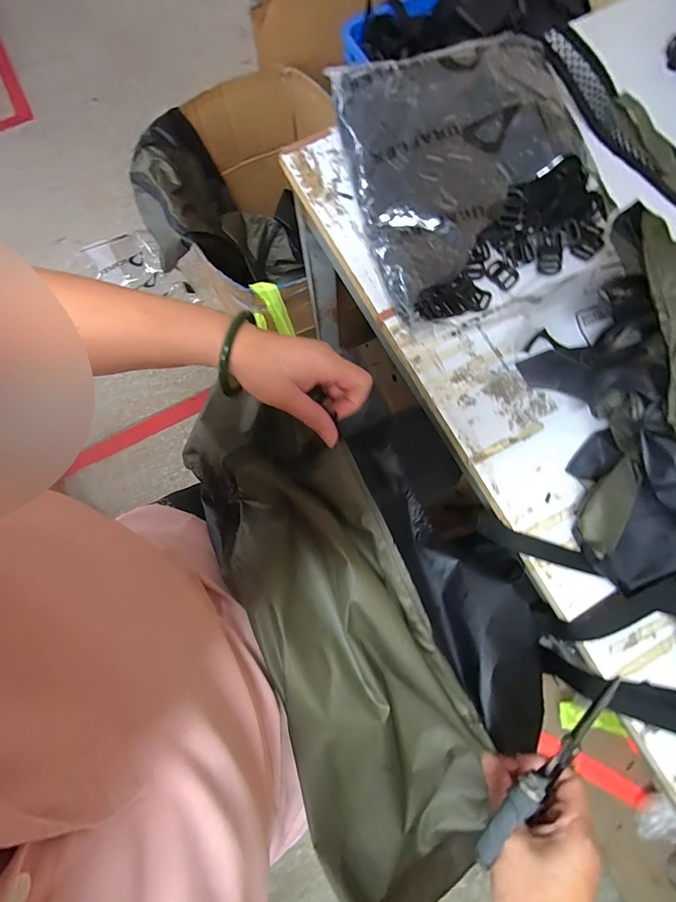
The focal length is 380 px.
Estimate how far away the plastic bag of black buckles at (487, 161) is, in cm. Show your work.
Edges: (448, 47), (507, 302)
Actual size ~ 29.9 cm
Size in the image = sqrt((507 - 448)**2 + (302 - 47)**2) = 262 px
Distance = focal length * actual size / size in the image = 380 * 29.9 / 262 = 43.4 cm
